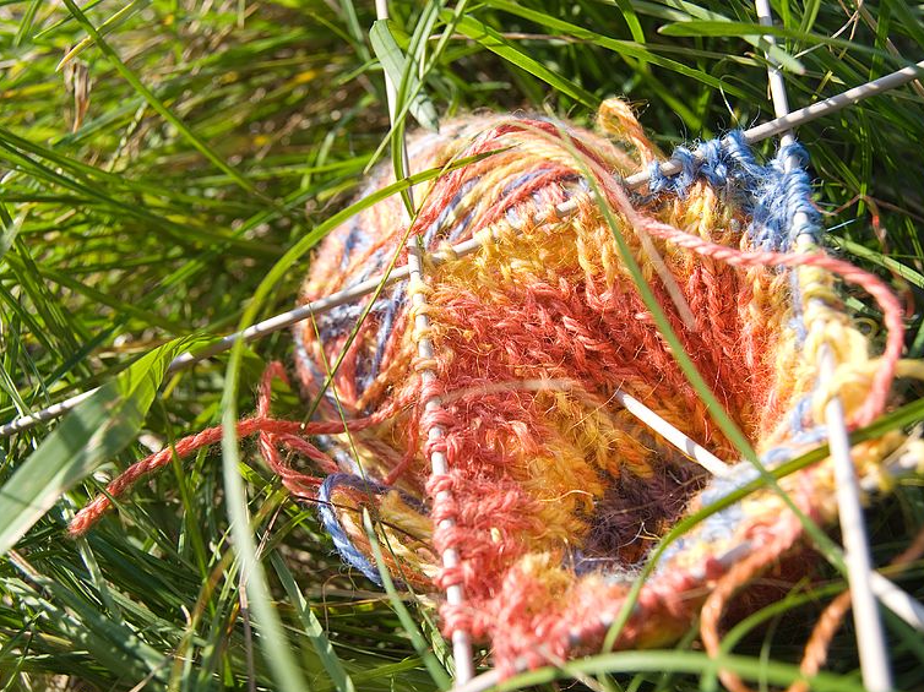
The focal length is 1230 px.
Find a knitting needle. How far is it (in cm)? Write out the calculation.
Pixel: (672, 434)
Endpoints: (615, 392), (724, 472)
Size in the image = √((724 − 615)² + (472 − 392)²) = 135 px
True size ≈ 2.5 cm
Distance from the camera = focal length × true size / size in the image = 1230 × 2.5 / 135 = 22.8 cm
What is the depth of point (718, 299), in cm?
23.9
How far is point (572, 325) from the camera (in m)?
0.245
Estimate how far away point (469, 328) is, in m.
0.243
